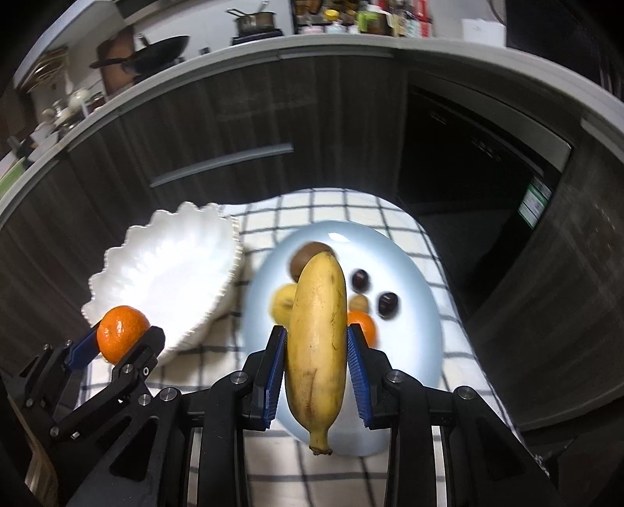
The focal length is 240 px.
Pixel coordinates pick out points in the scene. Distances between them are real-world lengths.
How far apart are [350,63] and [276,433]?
90.5cm

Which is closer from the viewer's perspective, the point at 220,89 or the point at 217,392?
the point at 217,392

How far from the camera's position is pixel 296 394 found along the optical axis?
9.3cm

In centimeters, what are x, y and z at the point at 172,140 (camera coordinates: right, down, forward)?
(-51.4, -45.7, 66.0)

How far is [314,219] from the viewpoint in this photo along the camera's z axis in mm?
412

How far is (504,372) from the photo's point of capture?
393 mm

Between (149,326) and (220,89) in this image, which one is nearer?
(149,326)

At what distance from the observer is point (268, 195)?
92.5 centimetres

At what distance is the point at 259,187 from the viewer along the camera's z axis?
0.888 metres

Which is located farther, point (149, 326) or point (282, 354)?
point (149, 326)

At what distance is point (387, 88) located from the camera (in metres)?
0.624

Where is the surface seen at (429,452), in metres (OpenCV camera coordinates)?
(0.028, 0.045, 0.041)

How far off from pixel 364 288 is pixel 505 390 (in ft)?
1.567

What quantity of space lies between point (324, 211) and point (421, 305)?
0.779 ft

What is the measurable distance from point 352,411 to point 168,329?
265 mm

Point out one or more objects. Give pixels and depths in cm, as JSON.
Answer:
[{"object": "banana", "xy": [318, 343], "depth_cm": 10.0}]

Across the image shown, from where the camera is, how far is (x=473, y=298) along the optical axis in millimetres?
538

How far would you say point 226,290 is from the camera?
9.91 inches
